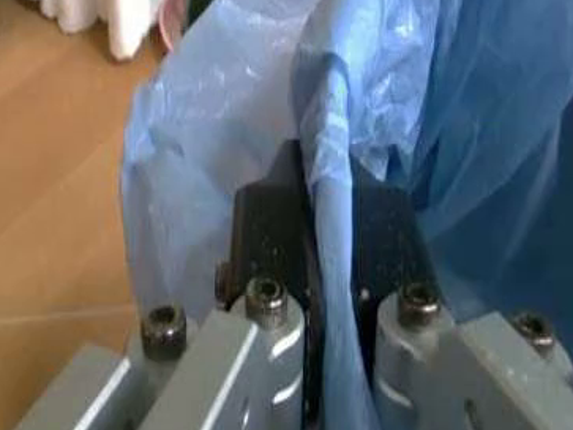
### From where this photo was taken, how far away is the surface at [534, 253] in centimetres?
22.2 cm.

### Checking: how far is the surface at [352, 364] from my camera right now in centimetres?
It's 9.7 cm away.

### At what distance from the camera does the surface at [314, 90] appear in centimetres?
Maybe 12.0 cm.

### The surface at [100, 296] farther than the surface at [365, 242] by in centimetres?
Roughly 38.1 cm.

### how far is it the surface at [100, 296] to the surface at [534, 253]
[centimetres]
roughly 38.4 cm

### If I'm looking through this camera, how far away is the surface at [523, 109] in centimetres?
18.2 cm.

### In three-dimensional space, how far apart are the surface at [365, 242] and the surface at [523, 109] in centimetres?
Looks like 11.2 cm.

